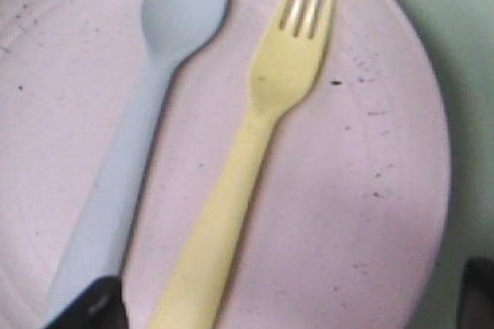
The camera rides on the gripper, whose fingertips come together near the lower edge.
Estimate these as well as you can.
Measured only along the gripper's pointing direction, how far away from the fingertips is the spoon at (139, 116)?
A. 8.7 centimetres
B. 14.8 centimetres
B
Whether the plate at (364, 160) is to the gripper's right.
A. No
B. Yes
B
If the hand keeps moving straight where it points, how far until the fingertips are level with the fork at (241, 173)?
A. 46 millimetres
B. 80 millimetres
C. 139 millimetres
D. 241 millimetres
C
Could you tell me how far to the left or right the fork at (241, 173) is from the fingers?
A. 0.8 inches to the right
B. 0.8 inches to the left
B
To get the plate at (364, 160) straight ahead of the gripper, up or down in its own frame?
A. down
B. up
A
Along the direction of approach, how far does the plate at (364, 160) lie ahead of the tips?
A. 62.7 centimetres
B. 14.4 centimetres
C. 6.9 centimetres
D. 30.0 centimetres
B
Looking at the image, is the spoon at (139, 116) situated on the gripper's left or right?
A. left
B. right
A
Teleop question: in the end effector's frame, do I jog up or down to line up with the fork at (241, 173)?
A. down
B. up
A
